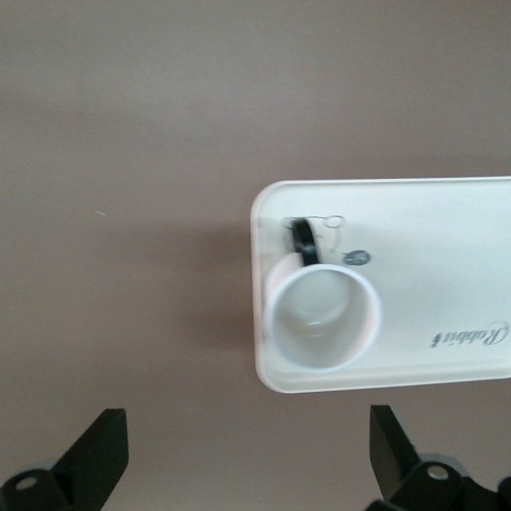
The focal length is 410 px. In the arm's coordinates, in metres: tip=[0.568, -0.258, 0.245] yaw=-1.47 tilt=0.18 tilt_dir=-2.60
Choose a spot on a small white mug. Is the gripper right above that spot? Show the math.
Small white mug: at (320, 316)
Spot straight below the gripper: (246, 260)
Gap right in the picture ~ 0.073 m
Gap up in the picture ~ -0.061 m
Picture right, in the arm's axes = (cos(yaw), sin(yaw)) = (cos(-1.47), sin(-1.47)) = (0.101, -0.995)
Picture up, in the arm's axes = (-sin(yaw), cos(yaw)) = (0.995, 0.101)
Move = gap right * picture right + gap up * picture up = 0.073 * (0.101, -0.995) + (-0.061) * (0.995, 0.101) = (-0.053, -0.079) m
Goal = tip + move = (0.568, -0.258) + (-0.053, -0.079) = (0.515, -0.337) m
Distance to move = sqrt((-0.053)**2 + (-0.079)**2) = 0.095 m
Lined up (within 0.02 m)? 0.095 >= 0.02, so no
